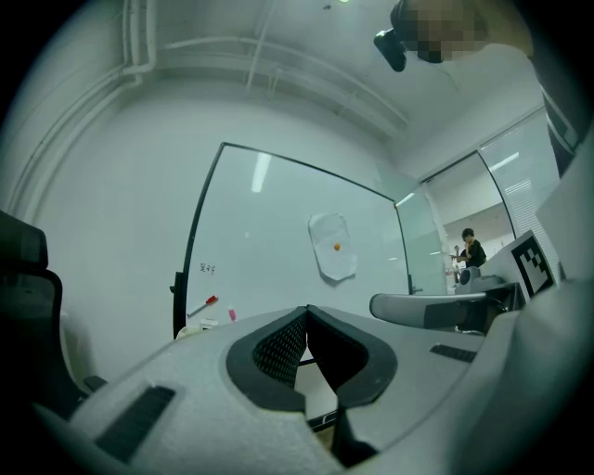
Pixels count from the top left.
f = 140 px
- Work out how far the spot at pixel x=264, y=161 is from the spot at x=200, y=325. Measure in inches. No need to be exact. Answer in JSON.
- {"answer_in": 26}
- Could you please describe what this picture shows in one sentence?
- A fisheye view from a gripper shows an office-like room with a whiteboard, pipes along the ceiling, a dark chair at the left and a person in dark clothing in the background at the right.
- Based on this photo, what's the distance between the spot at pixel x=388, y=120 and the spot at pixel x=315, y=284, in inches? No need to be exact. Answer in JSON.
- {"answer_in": 102}
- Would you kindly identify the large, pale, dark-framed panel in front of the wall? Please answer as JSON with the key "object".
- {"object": "whiteboard"}
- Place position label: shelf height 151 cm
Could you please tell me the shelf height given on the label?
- 151 cm
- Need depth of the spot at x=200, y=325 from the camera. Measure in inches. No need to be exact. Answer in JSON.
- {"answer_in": 13}
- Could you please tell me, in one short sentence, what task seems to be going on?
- The gripper is facing a whiteboard, but it isn't clear from this photo what task is being done.
